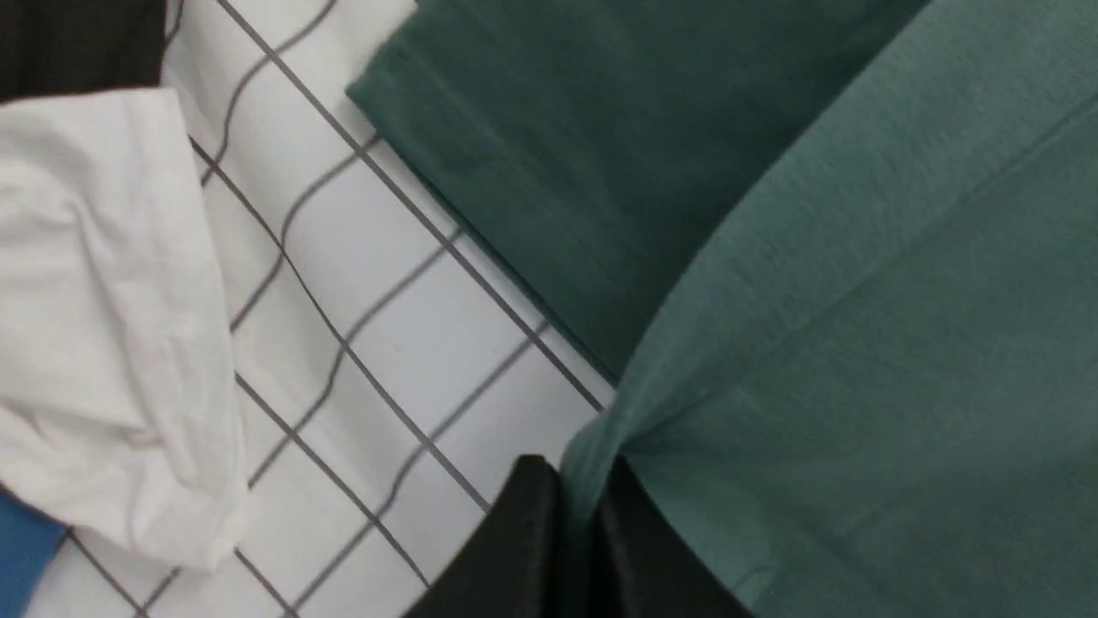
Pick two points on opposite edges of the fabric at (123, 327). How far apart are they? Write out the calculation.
Physical size ≈ 15.1 cm
Edges: (123, 92), (123, 546)
Size in the image = 546 - 92 = 454 px
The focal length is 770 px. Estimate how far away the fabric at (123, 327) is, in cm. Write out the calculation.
Distance = focal length × physical size / size in the image = 770 × 15.1 / 454 = 25.6 cm
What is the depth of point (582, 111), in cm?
23.6
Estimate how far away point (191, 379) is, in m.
0.27
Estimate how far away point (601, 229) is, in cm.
24.0
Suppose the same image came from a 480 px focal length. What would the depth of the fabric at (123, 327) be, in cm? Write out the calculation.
Distance = focal length × physical size / size in the image = 480 × 15.1 / 454 = 16.0 cm
